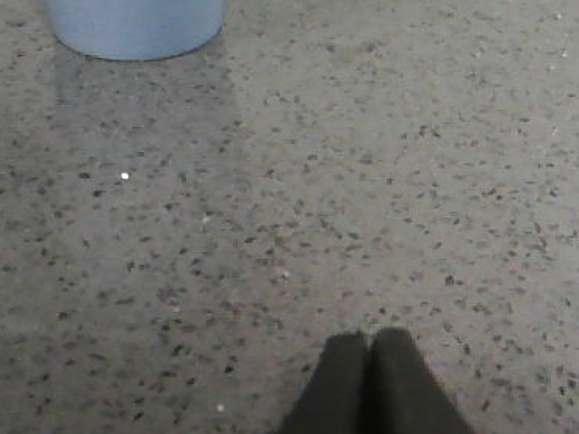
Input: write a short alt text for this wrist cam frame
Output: A blue object with a rounded base sits on a grey speckled surface, with dark gripper fingers at the bottom edge.
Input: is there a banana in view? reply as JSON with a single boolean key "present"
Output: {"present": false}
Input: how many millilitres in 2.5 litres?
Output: 2500 ml
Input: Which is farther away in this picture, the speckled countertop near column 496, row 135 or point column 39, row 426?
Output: the speckled countertop near column 496, row 135
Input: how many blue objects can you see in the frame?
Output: Just one
